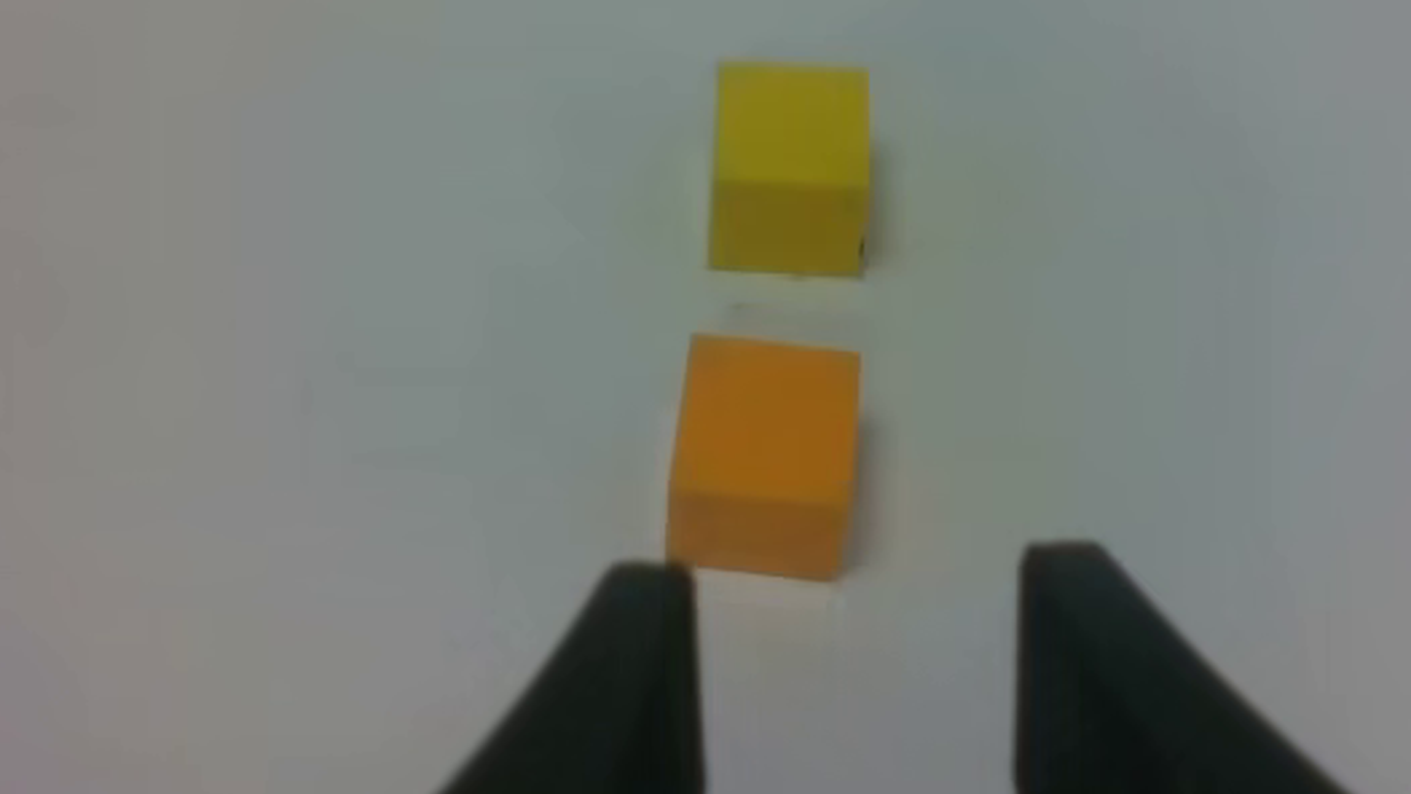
The camera is separated from the orange cube at [763, 454] by 36.3 cm.
The true width of the orange cube at [763, 454] is 4.2 cm.
From the look of it, the yellow cube at [789, 167] is 41.5 cm from the camera.
From the image, the width of the yellow cube at [789, 167] is estimated at 4.0 cm.
